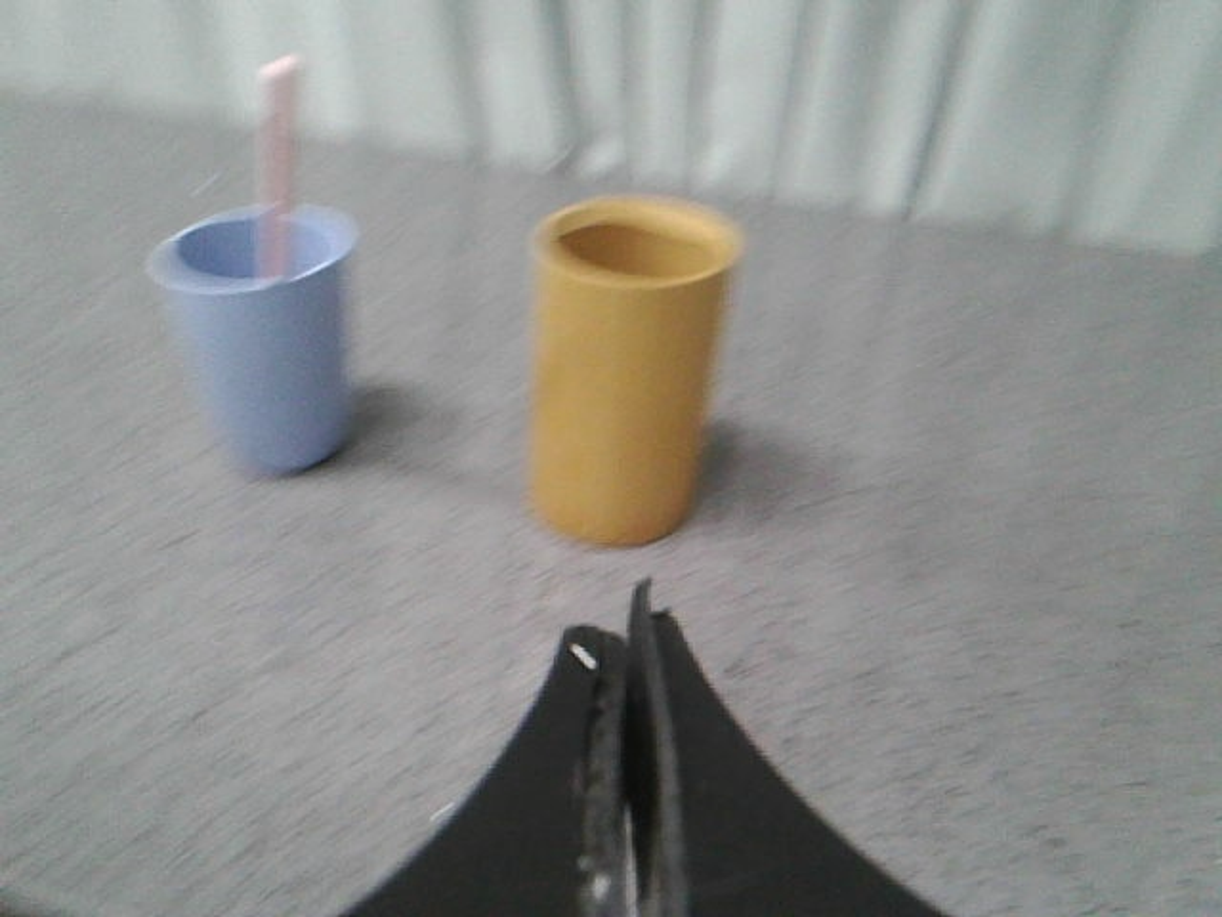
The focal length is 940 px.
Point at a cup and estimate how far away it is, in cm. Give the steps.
Location: (638, 409)
Opposite edges: (629, 543), (638, 198)
Span in the image = √((638 − 629)² + (543 − 198)²) = 345 px
True span ≈ 15.2 cm
Distance from the camera = focal length × true span ÷ span in the image = 940 × 15.2 ÷ 345 = 41.4 cm
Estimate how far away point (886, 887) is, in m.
0.063
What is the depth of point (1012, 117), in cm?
67.5
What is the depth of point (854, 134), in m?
0.722
